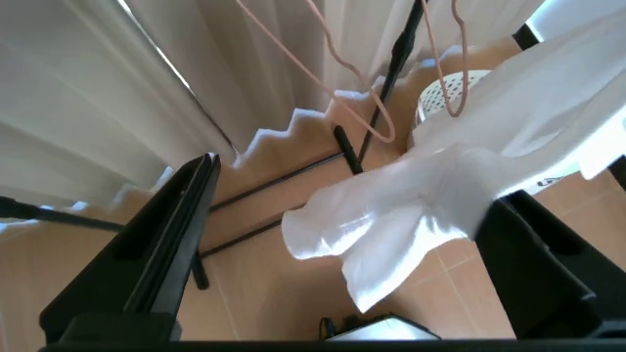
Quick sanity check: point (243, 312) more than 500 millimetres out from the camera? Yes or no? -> Yes
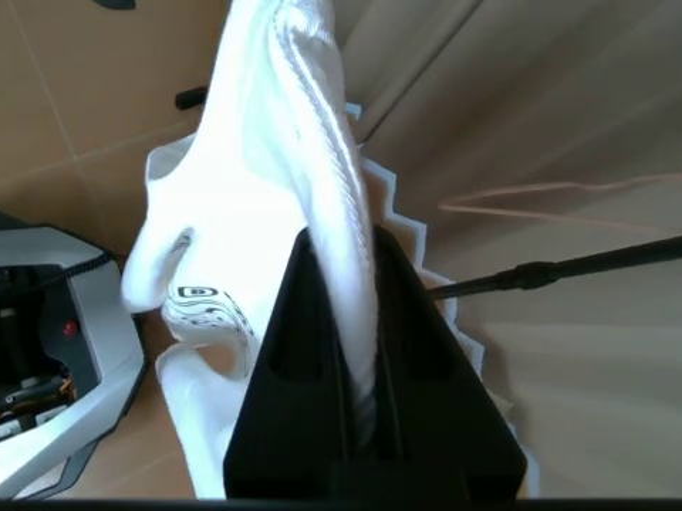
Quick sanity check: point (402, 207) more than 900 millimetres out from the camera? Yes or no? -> Yes
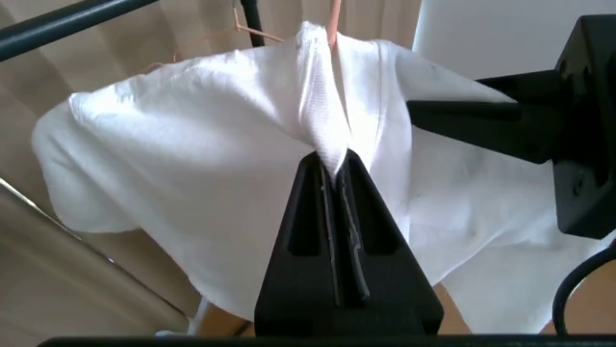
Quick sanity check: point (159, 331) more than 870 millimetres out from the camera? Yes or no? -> Yes
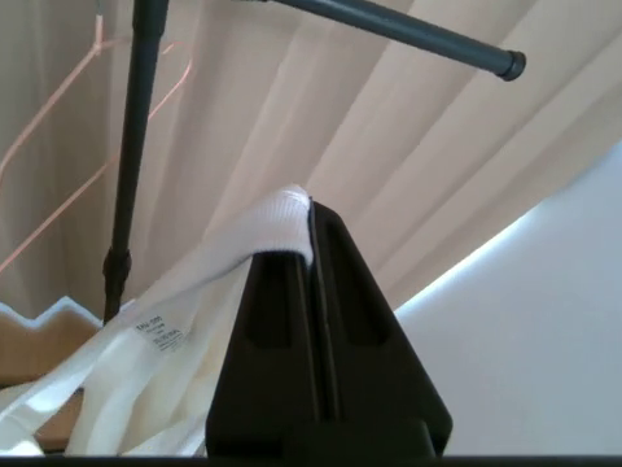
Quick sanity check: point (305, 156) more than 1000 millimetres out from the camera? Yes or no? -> No
